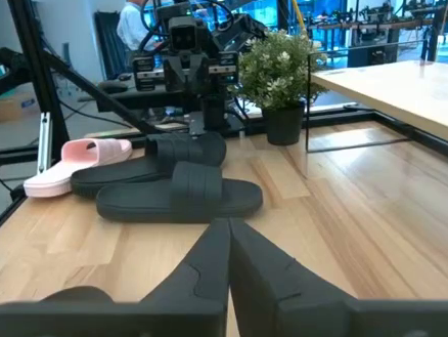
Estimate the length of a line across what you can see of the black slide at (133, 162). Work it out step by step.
True size ≈ 27.8 cm
Edges: (70, 179), (224, 140)
Apparent size = √((224 − 70)² + (179 − 140)²) = 159 px
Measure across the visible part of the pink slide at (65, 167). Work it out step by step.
True size ≈ 19.4 cm
Edges: (25, 191), (116, 139)
Apparent size = √((116 − 25)² + (191 − 139)²) = 105 px
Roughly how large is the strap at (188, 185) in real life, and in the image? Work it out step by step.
True size ≈ 6.6 cm
Edges: (171, 185), (221, 185)
Apparent size = 221 − 171 = 50 px
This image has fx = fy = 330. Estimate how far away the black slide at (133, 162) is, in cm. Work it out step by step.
Depth = focal length × true size ÷ apparent size = 330 × 27.8 ÷ 159 = 57.7 cm
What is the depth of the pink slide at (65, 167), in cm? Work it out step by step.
Depth = focal length × true size ÷ apparent size = 330 × 19.4 ÷ 105 = 61.0 cm
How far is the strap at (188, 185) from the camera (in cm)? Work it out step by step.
Depth = focal length × true size ÷ apparent size = 330 × 6.6 ÷ 50 = 43.6 cm
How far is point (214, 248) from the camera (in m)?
0.081
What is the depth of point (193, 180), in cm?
44.2
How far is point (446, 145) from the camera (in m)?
0.559
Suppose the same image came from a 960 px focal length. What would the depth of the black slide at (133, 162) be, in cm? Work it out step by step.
Depth = focal length × true size ÷ apparent size = 960 × 27.8 ÷ 159 = 167.8 cm
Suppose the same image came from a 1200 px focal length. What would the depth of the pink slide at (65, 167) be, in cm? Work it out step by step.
Depth = focal length × true size ÷ apparent size = 1200 × 19.4 ÷ 105 = 221.7 cm
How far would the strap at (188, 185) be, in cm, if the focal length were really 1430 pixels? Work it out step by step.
Depth = focal length × true size ÷ apparent size = 1430 × 6.6 ÷ 50 = 188.8 cm
